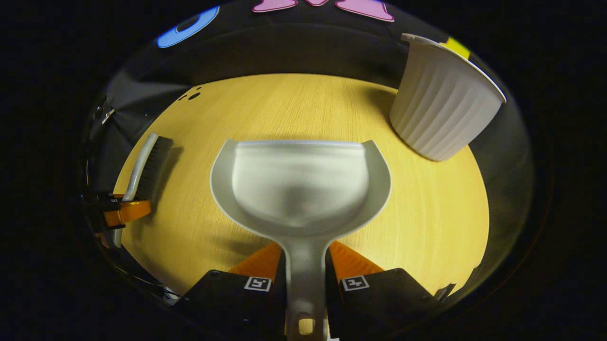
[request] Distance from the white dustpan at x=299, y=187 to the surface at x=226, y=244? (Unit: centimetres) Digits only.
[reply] 12.6
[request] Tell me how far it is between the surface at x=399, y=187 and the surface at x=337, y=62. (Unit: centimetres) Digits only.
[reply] 42.0
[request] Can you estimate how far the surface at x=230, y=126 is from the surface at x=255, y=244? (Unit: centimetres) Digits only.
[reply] 23.8
